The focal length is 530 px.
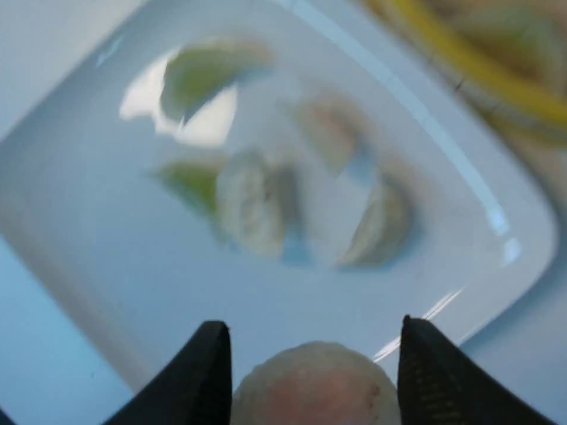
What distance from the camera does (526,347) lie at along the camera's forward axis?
10.29 inches

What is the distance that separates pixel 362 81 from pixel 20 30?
197mm

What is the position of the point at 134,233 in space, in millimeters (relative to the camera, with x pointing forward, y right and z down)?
(295, -81, 11)

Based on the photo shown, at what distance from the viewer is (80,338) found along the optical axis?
306 millimetres

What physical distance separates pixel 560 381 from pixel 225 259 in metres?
0.178

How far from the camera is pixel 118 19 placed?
300 millimetres

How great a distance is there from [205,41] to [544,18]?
16.3 centimetres

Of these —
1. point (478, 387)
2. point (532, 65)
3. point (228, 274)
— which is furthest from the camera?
point (228, 274)

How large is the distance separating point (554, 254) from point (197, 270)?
0.181 metres

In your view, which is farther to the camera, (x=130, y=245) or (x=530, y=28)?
(x=130, y=245)

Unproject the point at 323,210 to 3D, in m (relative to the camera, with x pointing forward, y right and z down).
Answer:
(0.274, 0.020, -0.001)

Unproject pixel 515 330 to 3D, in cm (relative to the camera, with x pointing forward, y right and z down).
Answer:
(26.2, 11.5, 5.8)

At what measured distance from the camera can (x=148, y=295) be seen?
293 mm

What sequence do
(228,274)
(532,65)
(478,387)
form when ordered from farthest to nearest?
(228,274)
(532,65)
(478,387)

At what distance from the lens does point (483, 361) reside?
0.871ft

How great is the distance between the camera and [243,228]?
26.7 cm

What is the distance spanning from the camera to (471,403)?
0.080 meters

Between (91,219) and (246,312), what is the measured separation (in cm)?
10.1

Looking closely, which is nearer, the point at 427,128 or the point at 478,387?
the point at 478,387

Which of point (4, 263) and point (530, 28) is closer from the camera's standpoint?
point (530, 28)

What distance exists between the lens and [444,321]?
0.850ft

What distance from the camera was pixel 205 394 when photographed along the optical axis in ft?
0.299

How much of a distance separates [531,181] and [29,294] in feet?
0.908
